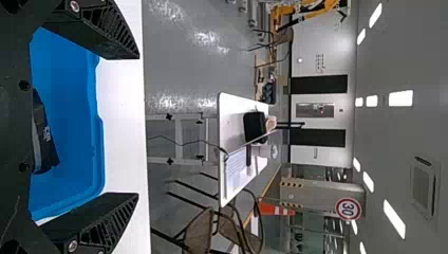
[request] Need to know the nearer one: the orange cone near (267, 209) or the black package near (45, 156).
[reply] the black package
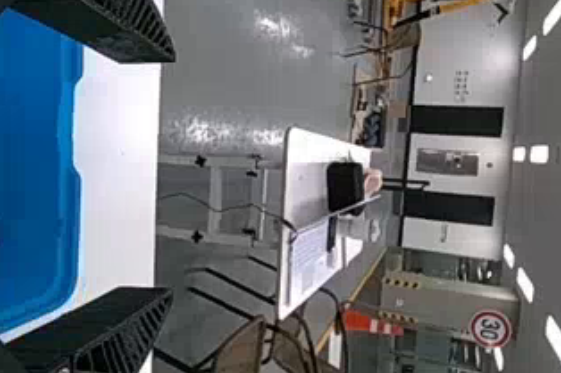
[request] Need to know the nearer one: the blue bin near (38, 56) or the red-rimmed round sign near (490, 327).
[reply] the blue bin
